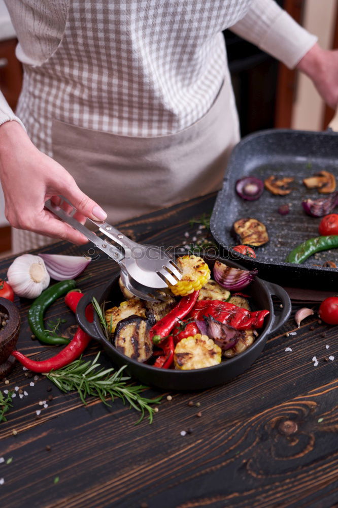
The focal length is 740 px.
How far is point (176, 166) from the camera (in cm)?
117.2
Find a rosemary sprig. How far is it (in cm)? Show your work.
Location: (102, 384)
Edges: (53, 370), (159, 403)
Apparent size = √((159 − 53)² + (403 − 370)²) = 111 px
Physical size ≈ 13.2 cm
Distance from the camera = focal length × physical size ÷ apparent size = 740 × 13.2 ÷ 111 = 88.0 cm
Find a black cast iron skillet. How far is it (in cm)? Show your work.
Location: (195, 375)
Edges: (88, 334), (288, 317)
Apparent size = √((288 − 88)² + (334 − 317)²) = 201 px
Physical size ≈ 23.3 cm
Distance from the camera = focal length × physical size ÷ apparent size = 740 × 23.3 ÷ 201 = 85.8 cm
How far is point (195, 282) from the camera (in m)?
0.892
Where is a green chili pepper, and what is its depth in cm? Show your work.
Location: (42, 309)
Edges: (39, 340), (57, 282)
Apparent size = √((57 − 39)² + (340 − 282)²) = 61 px
Physical size ≈ 8.0 cm
Distance from the camera = focal length × physical size ÷ apparent size = 740 × 8.0 ÷ 61 = 97.0 cm
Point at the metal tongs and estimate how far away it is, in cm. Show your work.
Location: (130, 259)
Edges: (48, 200), (172, 284)
Apparent size = √((172 − 48)² + (284 − 200)²) = 150 px
Physical size ≈ 18.9 cm
Distance from the camera = focal length × physical size ÷ apparent size = 740 × 18.9 ÷ 150 = 93.2 cm
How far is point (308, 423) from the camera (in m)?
0.828
